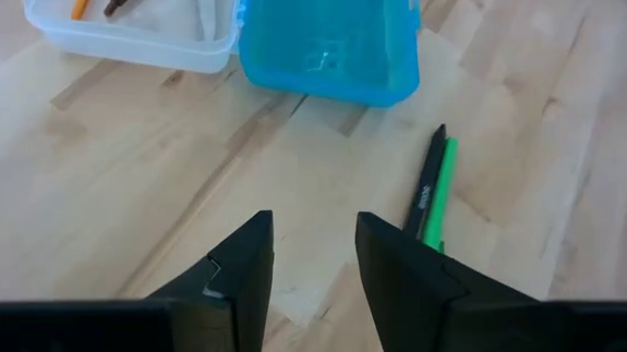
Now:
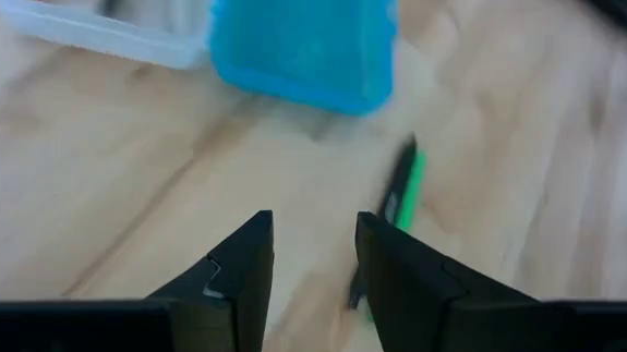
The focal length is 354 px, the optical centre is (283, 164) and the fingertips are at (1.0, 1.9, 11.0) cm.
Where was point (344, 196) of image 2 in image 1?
[373, 190]
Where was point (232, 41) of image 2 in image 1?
[258, 43]
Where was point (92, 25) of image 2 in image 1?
[127, 38]
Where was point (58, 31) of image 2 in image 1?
[97, 46]
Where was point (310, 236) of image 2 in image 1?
[342, 230]
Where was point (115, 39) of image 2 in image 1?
[149, 50]
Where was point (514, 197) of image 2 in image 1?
[551, 184]
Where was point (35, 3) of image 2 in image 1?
[76, 22]
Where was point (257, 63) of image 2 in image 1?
[284, 62]
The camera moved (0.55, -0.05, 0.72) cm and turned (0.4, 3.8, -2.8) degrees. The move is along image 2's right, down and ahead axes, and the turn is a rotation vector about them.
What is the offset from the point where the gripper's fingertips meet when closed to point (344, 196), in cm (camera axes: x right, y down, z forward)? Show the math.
Match in image 1: (373, 190)
Lens distortion: small
Without the rotation = (373, 190) rotated by (-0.4, -3.8, 2.8) degrees = (347, 196)
Disparity in x = 347 − 344 = 3 px, too small to triangulate
Estimated depth ≈ 25.2 cm
Right of the camera = (x − centre x) × depth ÷ focal length = (344 − 283) × 25.2 ÷ 354 = 4.3 cm
Down from the camera = (y − centre y) × depth ÷ focal length = (196 − 164) × 25.2 ÷ 354 = 2.3 cm
From the fingertips = (right, down, depth) − fingertips = (4.3, 2.3, 25.2) − (1.0, 1.9, 11.0) = (3.3, 0.4, 14.2) cm
Between the fingers? no
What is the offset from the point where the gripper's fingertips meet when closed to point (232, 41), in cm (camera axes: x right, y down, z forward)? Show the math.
Match in image 1: (258, 43)
Lens distortion: small
Without the rotation = (258, 43) rotated by (-0.4, -3.8, 2.8) degrees = (240, 43)
Disparity in x = 240 − 232 = 8 px, too small to triangulate
Estimated depth ≈ 26.9 cm
Right of the camera = (x − centre x) × depth ÷ focal length = (232 − 283) × 26.9 ÷ 354 = -3.9 cm
Down from the camera = (y − centre y) × depth ÷ focal length = (41 − 164) × 26.9 ÷ 354 = -9.3 cm
From the fingertips = (right, down, depth) − fingertips = (-3.9, -9.3, 26.9) − (1.0, 1.9, 11.0) = (-4.9, -11.2, 15.9) cm
Between the fingers? no
